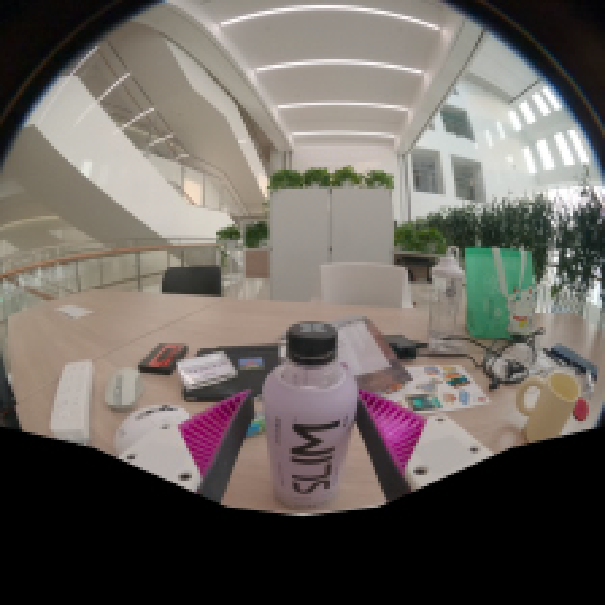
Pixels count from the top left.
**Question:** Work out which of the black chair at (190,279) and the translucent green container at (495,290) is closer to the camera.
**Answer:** the translucent green container

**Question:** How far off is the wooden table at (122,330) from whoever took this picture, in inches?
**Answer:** 22.2 in

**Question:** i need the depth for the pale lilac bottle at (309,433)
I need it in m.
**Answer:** 0.120 m

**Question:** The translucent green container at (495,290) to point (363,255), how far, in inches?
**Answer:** 94.2 in

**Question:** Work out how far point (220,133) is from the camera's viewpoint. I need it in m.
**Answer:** 4.183 m

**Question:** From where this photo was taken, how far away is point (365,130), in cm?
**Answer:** 620.4 cm

